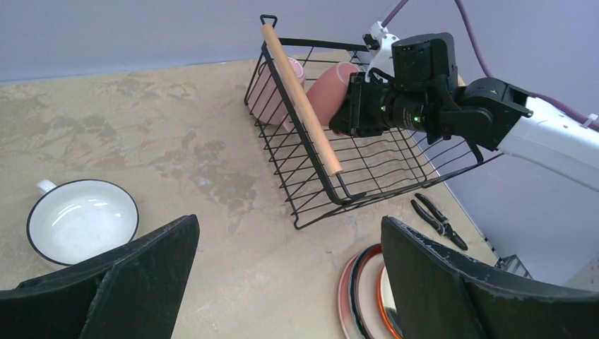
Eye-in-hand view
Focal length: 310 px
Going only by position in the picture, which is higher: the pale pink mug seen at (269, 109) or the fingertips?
The pale pink mug seen at (269, 109)
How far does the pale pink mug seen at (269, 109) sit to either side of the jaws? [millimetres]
55 mm left
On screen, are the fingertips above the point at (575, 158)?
No
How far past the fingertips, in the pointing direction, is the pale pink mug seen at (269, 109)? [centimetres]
About 37.8 cm
